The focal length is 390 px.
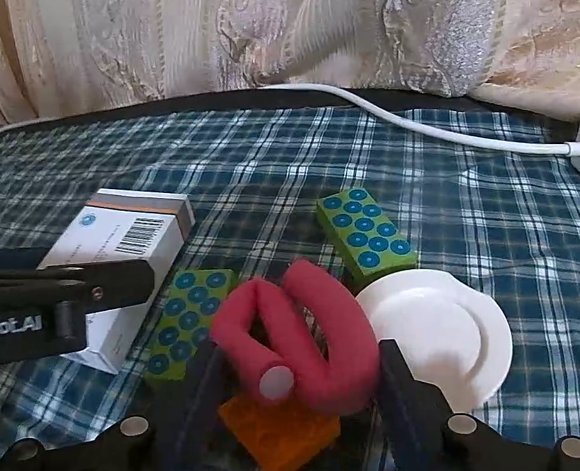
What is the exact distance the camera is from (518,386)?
131 millimetres

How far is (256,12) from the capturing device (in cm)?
30.9

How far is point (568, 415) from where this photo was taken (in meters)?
0.116

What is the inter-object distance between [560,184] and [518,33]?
126 mm

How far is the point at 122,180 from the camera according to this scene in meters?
0.286

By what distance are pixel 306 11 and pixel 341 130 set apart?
10.8cm

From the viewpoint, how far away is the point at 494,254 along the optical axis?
0.611ft

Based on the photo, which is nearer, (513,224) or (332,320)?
(332,320)

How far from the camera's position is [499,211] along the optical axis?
0.210m

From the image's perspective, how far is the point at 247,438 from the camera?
4.45 inches

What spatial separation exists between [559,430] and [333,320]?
0.104m

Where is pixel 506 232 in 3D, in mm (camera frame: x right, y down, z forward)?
(121, -2, 196)

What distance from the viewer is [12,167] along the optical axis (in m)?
0.368

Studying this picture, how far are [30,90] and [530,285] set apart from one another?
61.0 cm

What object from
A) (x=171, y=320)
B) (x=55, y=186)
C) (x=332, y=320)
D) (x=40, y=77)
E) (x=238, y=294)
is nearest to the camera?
(x=332, y=320)

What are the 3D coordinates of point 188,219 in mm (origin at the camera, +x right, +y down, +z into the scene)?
(-55, -9, 208)

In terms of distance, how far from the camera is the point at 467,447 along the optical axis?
0.214 ft

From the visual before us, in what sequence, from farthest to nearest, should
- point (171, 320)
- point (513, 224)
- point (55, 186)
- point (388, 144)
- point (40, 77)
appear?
point (40, 77)
point (55, 186)
point (388, 144)
point (513, 224)
point (171, 320)

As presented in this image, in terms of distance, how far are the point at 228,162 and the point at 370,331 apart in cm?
20.0

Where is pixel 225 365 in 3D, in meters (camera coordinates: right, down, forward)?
(-0.020, 0.039, 0.112)

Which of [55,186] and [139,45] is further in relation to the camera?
[139,45]

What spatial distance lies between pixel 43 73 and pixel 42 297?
48.1cm
